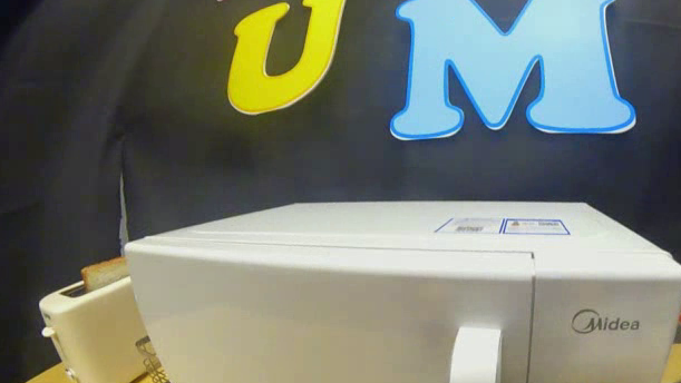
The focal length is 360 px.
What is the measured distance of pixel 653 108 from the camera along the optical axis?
13.47 inches

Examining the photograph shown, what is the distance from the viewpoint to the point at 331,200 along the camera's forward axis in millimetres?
606

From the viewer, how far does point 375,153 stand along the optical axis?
565 mm

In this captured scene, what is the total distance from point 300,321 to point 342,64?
53.7 centimetres

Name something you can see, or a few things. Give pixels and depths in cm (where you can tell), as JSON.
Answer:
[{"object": "white toaster", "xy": [91, 334]}, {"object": "white boxy microwave", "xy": [406, 340], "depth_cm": 15.0}]

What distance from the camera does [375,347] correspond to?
0.517 ft

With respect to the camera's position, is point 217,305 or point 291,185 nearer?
point 217,305

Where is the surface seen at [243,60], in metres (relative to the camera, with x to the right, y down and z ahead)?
(-0.237, -0.324, 0.736)

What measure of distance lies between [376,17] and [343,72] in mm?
129

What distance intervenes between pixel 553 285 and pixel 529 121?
1.274ft

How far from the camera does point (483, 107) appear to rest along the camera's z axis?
1.550 ft

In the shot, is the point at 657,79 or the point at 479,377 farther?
the point at 657,79

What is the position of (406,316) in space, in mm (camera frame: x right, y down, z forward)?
(27, 62, 148)

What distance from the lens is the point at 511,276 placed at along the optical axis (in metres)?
0.128

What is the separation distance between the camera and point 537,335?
4.85 inches

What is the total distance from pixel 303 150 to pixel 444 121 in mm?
249

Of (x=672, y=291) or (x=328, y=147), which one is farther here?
(x=328, y=147)

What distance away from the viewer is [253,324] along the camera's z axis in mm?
192
